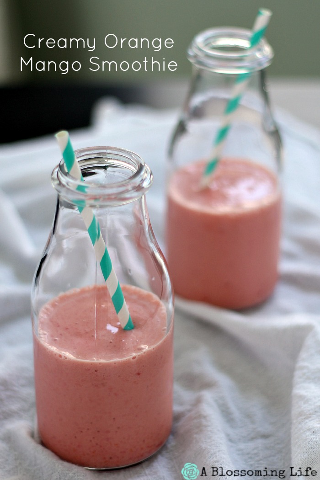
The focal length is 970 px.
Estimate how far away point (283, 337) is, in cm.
53.4
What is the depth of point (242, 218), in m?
0.567
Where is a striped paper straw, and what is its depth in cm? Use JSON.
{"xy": [96, 234], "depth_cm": 42.8}
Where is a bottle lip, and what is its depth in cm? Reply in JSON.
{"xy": [101, 184], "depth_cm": 44.1}
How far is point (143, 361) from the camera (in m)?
0.443
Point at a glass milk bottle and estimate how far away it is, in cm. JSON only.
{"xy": [84, 322], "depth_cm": 45.1}
